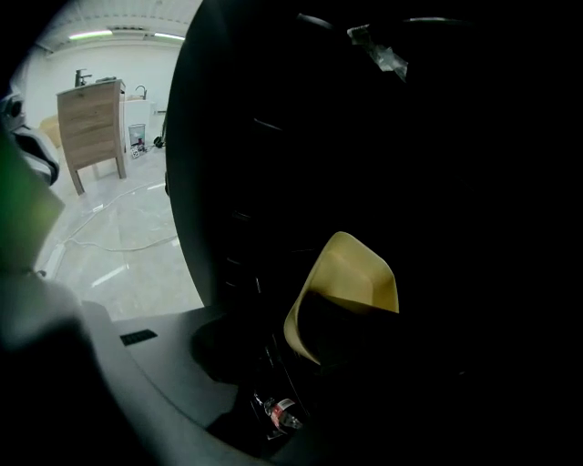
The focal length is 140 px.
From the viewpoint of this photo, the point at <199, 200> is 8.9 cm away.
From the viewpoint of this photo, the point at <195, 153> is 6.6 cm away.
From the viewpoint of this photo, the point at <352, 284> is 14.3 cm away.
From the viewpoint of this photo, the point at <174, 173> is 6.9 cm away.
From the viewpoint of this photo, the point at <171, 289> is 42.5 cm away.
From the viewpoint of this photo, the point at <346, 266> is 15.0 cm away.
